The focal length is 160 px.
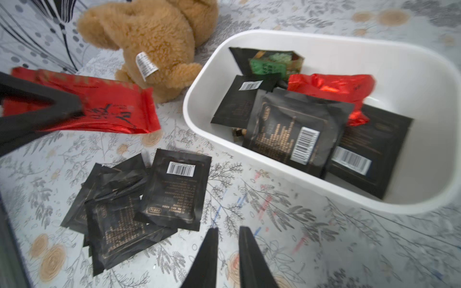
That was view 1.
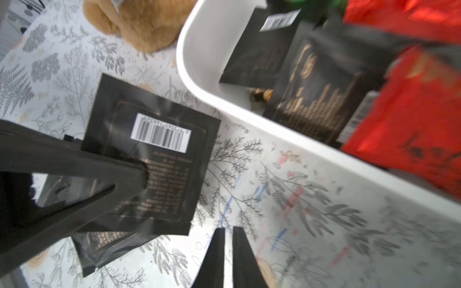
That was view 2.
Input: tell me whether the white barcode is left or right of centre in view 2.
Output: left
